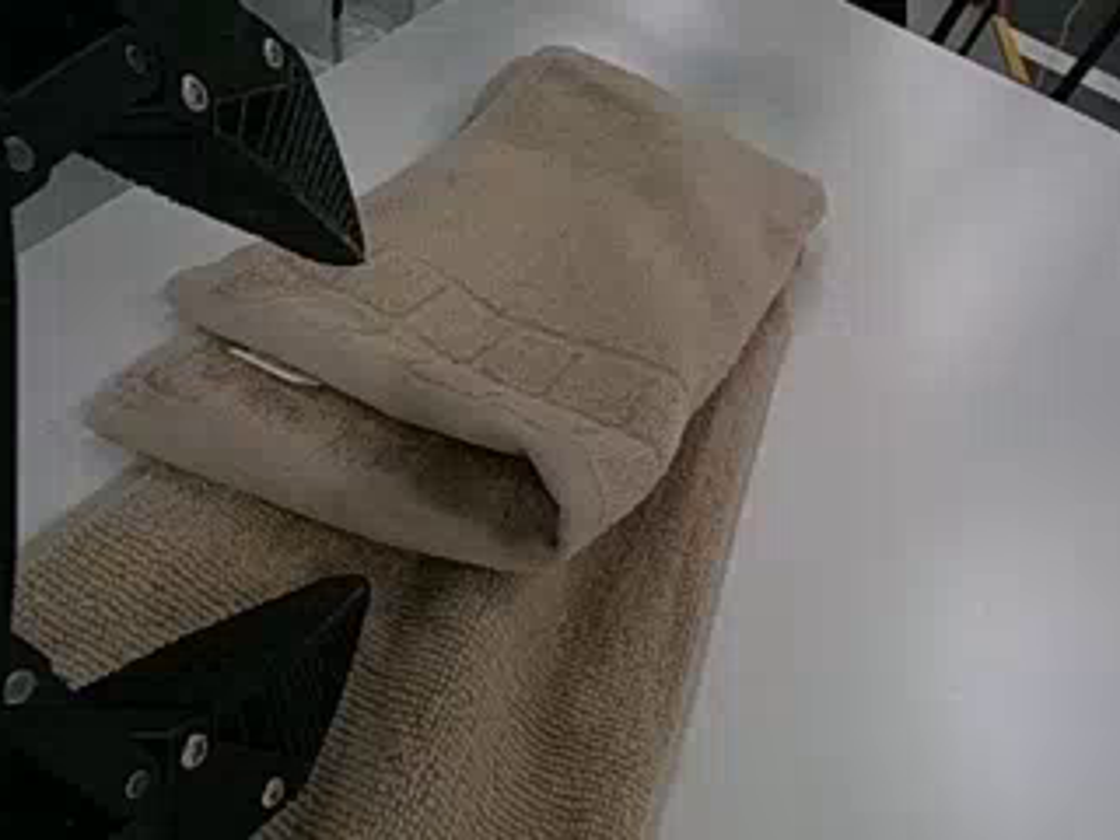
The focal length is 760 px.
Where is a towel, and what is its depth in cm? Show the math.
Pixel: (376, 446)
Edges: (135, 368), (734, 527)
Apparent size = sqrt((734 - 135)^2 + (527 - 368)^2) = 620 px
Physical size ≈ 18.6 cm
Depth = focal length * physical size / apparent size = 760 * 18.6 / 620 = 22.8 cm
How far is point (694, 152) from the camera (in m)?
0.361
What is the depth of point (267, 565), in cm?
19.3
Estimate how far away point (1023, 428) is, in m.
0.367
